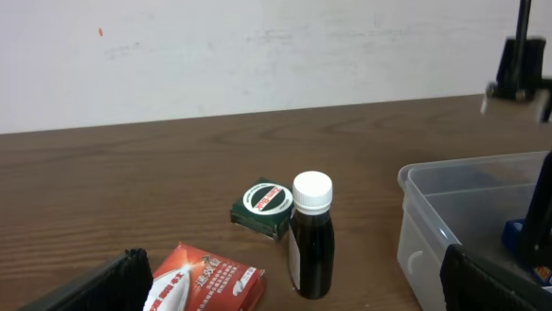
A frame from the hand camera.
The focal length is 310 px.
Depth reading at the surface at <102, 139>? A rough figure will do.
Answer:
556 millimeters
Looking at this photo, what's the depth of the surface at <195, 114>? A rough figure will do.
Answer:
602 millimeters
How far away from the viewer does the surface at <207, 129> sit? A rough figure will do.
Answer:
570 millimeters
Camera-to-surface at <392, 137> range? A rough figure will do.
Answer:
514 millimeters
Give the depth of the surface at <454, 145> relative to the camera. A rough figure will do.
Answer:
479 millimeters
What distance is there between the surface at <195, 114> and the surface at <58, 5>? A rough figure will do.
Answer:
266 millimeters
